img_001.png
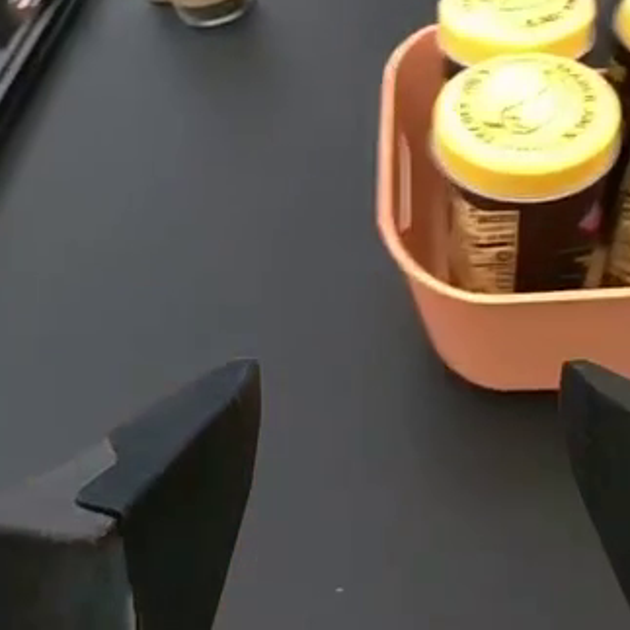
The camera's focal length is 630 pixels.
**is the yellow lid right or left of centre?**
right

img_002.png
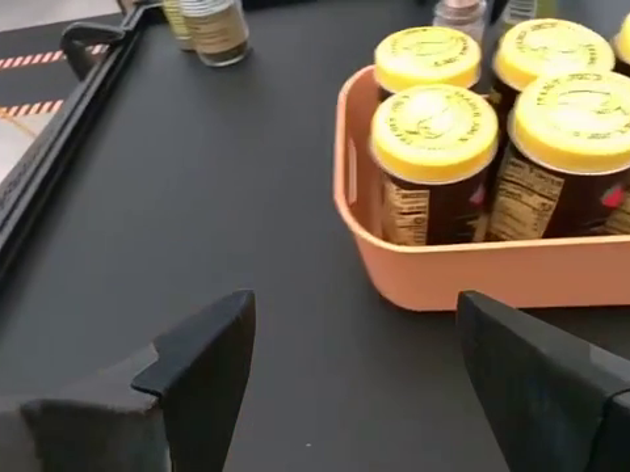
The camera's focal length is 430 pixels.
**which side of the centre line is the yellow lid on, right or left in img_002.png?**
right

